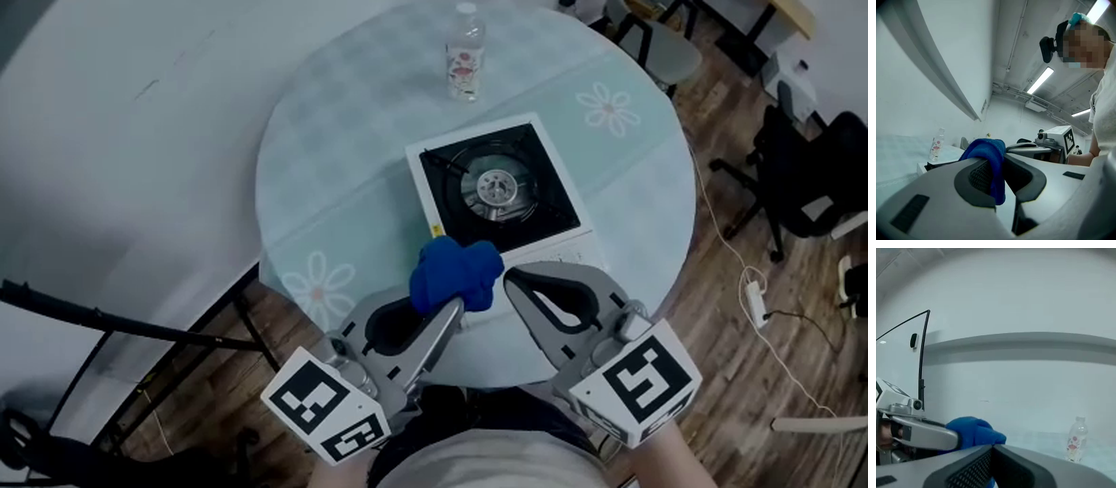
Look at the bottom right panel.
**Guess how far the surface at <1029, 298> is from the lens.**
About 77.0 centimeters.

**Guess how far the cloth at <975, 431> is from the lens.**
About 11.5 centimeters.

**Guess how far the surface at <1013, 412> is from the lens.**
About 79.8 centimeters.

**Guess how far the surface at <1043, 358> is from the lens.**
About 81.7 centimeters.

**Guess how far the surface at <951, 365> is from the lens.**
About 99.9 centimeters.

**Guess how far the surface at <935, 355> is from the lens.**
About 106.7 centimeters.

